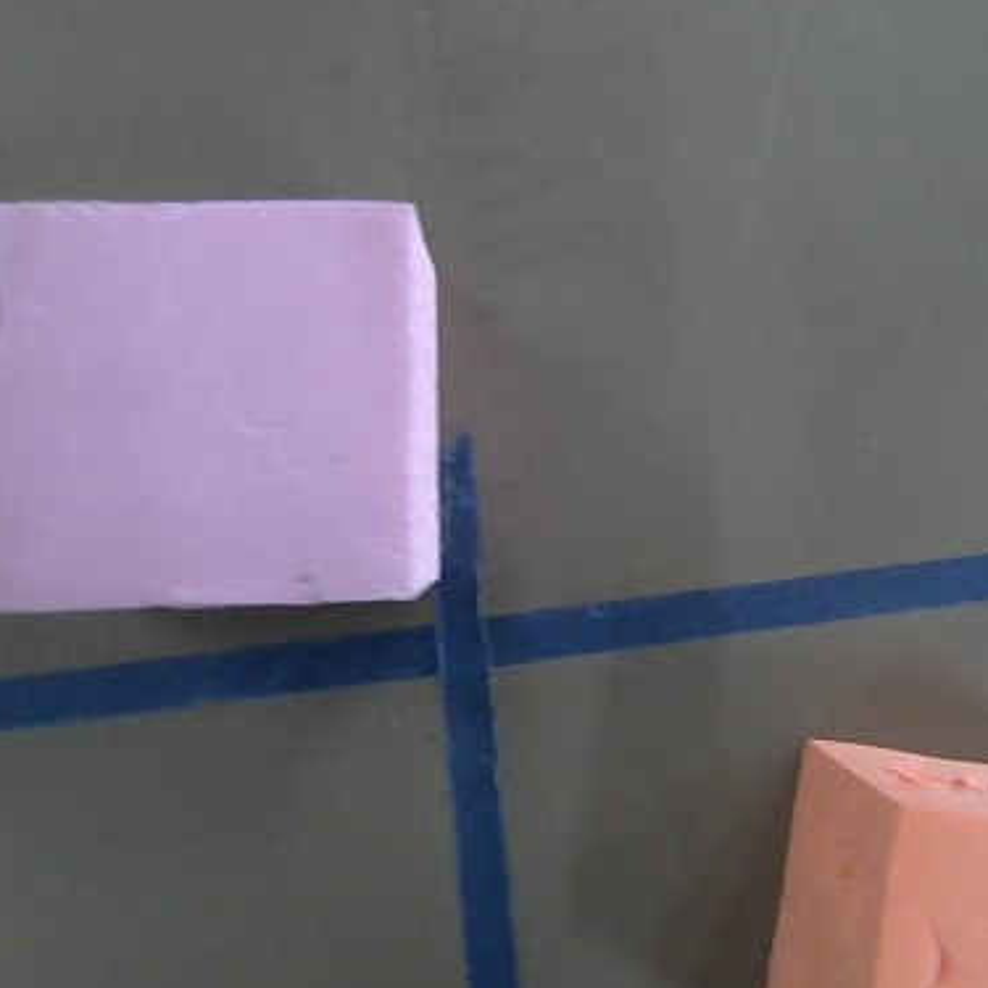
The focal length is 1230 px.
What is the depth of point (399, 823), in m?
0.233
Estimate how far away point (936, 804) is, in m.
0.193
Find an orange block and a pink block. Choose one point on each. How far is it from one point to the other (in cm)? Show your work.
Orange block: pixel (968, 899), depth ≈ 18.7 cm
Pink block: pixel (206, 378), depth ≈ 17.8 cm
Gap across the image ≈ 13.8 cm
Depth gap = 18.7 − 17.8 = 0.9 cm
Straight-line distance = √(gap across the image² + depth gap²) = √(13.8² + 0.9²) = 13.8 cm
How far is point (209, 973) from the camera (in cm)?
22.7
